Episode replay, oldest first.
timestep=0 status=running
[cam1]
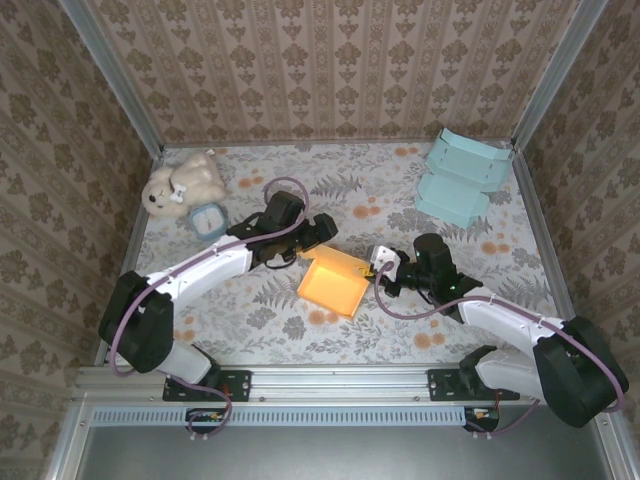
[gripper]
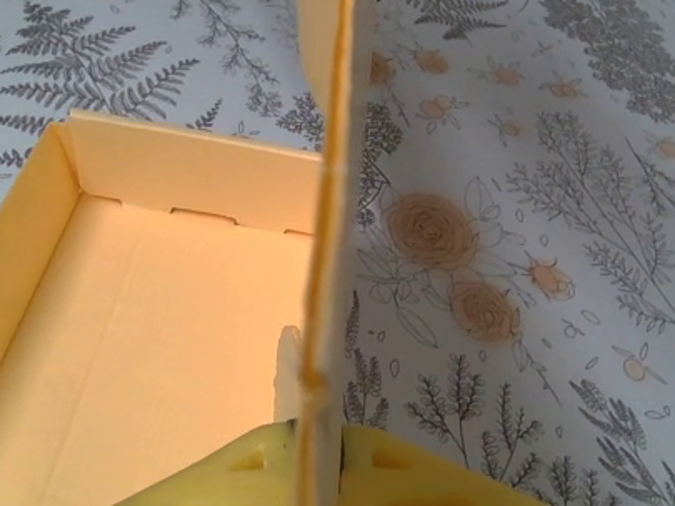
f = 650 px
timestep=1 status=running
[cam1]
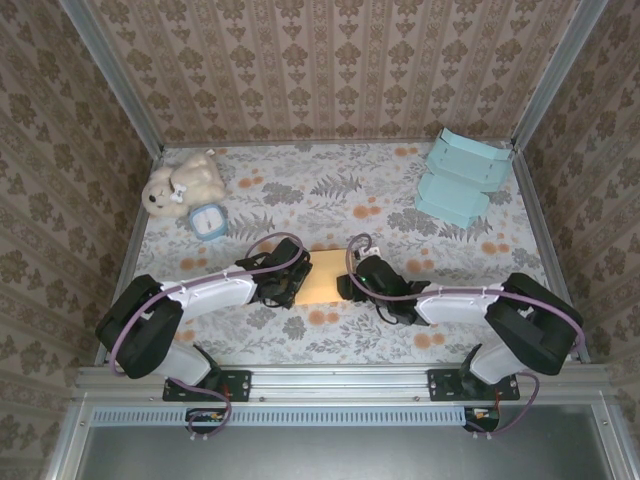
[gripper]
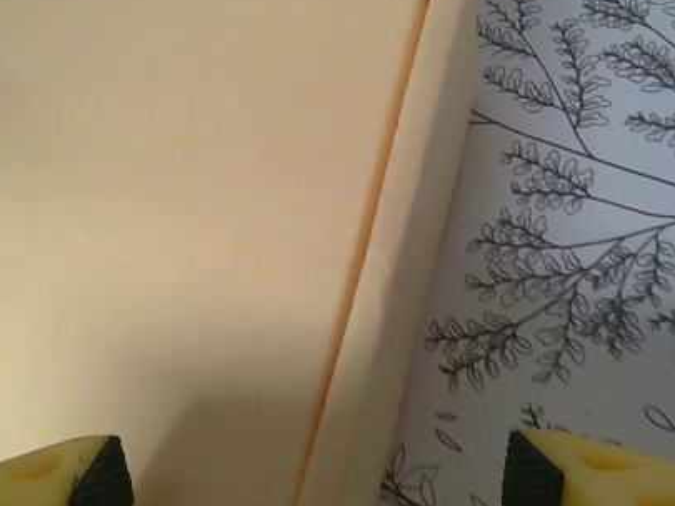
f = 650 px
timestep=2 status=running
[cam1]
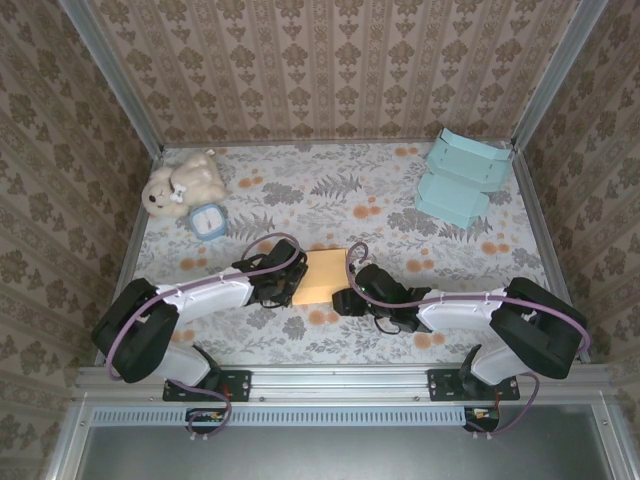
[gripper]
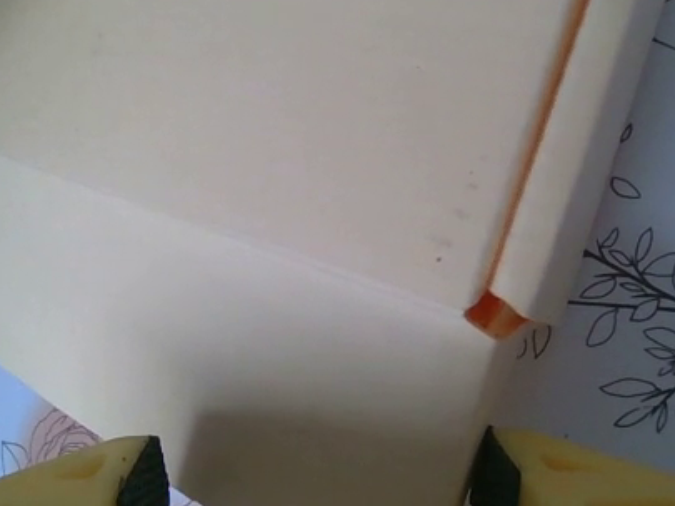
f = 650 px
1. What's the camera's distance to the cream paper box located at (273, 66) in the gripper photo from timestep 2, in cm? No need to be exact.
Roughly 10 cm.
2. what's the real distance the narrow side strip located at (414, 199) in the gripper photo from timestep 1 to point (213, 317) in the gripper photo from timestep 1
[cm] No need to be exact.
approx 4 cm
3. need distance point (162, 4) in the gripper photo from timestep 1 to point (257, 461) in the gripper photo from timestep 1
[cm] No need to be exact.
Approximately 8 cm.
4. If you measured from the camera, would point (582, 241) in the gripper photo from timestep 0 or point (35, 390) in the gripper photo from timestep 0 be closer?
The closer one is point (35, 390) in the gripper photo from timestep 0.
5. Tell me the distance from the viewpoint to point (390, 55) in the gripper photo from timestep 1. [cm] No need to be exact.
I'd estimate 10 cm.
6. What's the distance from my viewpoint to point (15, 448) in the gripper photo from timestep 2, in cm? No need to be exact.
It's roughly 16 cm from the lens.
